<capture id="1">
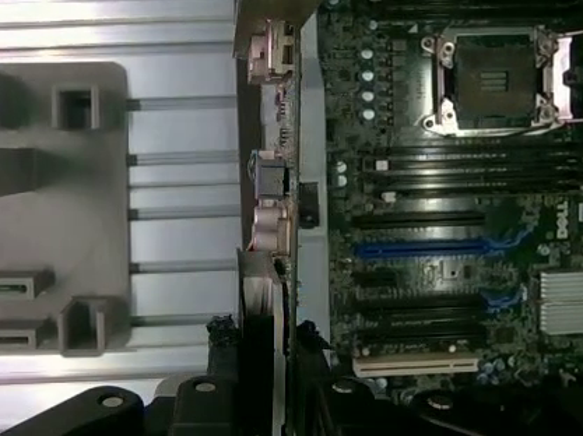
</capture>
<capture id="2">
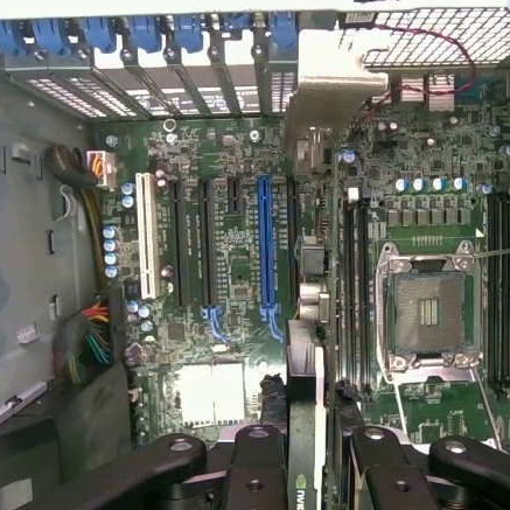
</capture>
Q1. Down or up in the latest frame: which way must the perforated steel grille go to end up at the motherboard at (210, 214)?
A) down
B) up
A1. A) down

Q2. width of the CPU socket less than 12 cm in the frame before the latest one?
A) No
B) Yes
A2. B) Yes

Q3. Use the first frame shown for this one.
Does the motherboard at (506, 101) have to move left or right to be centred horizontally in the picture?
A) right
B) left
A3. B) left

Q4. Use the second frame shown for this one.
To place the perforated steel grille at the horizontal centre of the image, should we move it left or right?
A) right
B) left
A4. B) left

